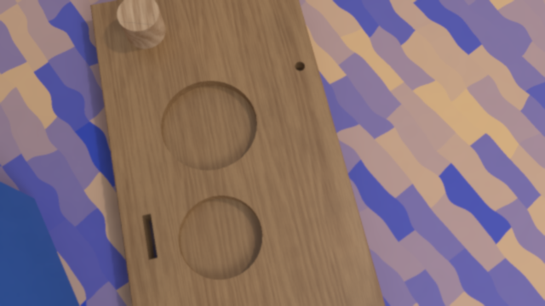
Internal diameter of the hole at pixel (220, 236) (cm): 4
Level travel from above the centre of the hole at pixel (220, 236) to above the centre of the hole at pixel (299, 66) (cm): 10
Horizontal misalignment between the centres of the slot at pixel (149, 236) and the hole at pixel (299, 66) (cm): 12
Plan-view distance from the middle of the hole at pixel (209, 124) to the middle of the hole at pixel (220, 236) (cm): 6
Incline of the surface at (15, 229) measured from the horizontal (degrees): 90
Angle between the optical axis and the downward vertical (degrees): 18
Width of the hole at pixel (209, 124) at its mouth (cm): 5
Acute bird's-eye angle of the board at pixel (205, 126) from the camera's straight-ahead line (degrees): 16
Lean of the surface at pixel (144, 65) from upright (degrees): 90
